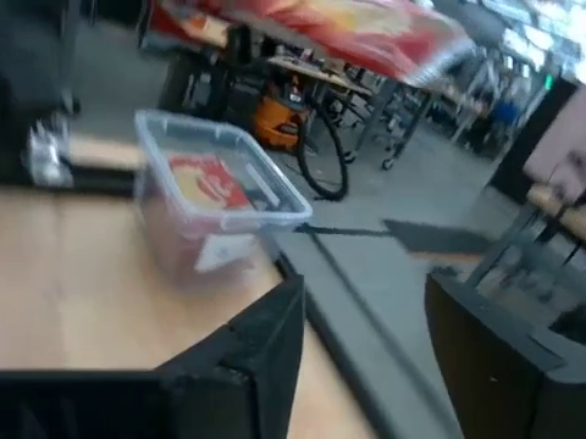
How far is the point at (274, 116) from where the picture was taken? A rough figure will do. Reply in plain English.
From the viewpoint of this photo, the point at (274, 116) is 3.16 metres away.
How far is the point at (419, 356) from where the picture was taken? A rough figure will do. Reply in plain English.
From the viewpoint of this photo, the point at (419, 356) is 1.91 metres away.
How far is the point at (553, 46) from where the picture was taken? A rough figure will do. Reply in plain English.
From the viewpoint of this photo, the point at (553, 46) is 4.04 metres away.
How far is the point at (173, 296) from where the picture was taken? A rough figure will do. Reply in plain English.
From the viewpoint of this photo, the point at (173, 296) is 0.52 metres away.
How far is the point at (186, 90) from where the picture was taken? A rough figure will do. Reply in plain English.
From the viewpoint of this photo, the point at (186, 90) is 2.81 metres away.
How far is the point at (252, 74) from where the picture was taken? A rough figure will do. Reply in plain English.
From the viewpoint of this photo, the point at (252, 74) is 3.10 metres away.
